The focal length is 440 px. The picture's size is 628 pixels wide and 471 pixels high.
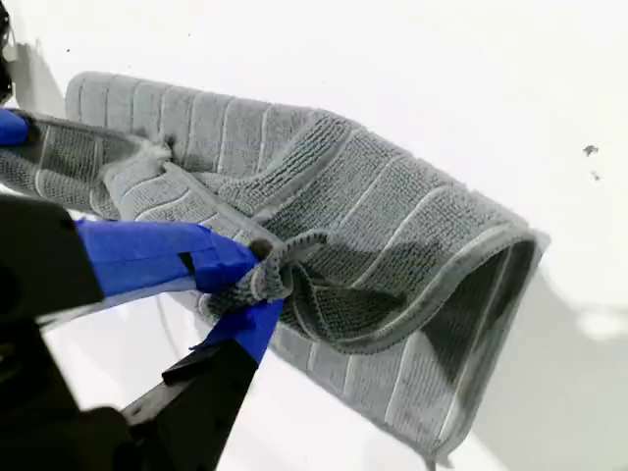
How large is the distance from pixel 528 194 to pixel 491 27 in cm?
6.2

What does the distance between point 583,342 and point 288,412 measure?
0.555 ft

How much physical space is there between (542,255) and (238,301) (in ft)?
0.369

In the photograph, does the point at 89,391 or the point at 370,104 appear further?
the point at 89,391

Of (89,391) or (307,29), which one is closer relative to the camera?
(307,29)

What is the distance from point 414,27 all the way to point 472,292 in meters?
0.108

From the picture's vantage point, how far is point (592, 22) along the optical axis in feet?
0.466

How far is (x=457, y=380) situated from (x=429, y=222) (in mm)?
68

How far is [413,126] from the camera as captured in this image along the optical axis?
187mm

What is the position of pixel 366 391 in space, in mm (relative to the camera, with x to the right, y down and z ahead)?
(22, 72, 207)

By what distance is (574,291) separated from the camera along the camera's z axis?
15.8cm

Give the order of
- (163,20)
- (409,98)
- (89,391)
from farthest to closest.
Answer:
(89,391)
(163,20)
(409,98)

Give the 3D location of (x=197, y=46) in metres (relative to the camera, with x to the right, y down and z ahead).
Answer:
(-0.072, -0.113, 0.266)

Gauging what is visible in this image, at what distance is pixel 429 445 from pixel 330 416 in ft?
0.205

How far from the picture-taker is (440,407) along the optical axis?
18.8 cm

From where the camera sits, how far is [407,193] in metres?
0.170

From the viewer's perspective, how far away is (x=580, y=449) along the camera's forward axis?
6.45 inches

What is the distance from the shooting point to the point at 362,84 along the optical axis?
19.9 cm

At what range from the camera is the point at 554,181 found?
157mm

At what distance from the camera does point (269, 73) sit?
0.234m

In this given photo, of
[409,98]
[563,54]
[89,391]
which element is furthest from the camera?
[89,391]

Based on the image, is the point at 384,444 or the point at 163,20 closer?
the point at 384,444

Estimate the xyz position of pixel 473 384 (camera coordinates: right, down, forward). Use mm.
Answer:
(62, 60, 179)
